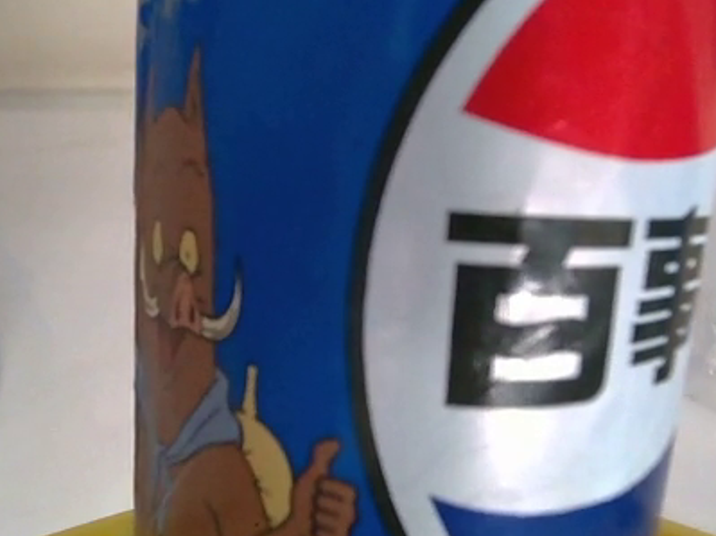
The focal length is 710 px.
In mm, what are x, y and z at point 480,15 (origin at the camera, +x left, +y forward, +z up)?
(-9, 52, 18)

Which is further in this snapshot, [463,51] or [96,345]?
[96,345]

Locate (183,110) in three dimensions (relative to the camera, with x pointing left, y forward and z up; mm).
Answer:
(16, 64, 14)

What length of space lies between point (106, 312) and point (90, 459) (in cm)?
8.7

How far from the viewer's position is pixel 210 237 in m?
0.061

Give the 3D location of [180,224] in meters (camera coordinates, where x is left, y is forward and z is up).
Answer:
(0.016, 0.065, 0.004)

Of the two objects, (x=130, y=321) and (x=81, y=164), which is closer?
(x=130, y=321)

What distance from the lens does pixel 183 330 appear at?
2.56 inches

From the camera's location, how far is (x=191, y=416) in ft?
0.210

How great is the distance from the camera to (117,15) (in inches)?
17.78

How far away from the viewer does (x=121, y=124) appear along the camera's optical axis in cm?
47.7

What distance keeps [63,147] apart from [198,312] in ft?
1.459

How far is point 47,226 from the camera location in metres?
0.434

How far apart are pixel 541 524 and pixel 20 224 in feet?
1.441

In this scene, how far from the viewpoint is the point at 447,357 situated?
0.055 meters

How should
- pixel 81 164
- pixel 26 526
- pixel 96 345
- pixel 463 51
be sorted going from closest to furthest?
pixel 463 51 < pixel 26 526 < pixel 96 345 < pixel 81 164

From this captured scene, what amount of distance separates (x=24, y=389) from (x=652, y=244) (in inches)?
15.64

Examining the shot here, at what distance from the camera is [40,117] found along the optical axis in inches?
18.44

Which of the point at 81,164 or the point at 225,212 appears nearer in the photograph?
the point at 225,212

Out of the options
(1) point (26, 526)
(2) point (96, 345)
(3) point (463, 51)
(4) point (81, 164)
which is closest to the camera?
(3) point (463, 51)

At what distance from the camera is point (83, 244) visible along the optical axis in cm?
43.3
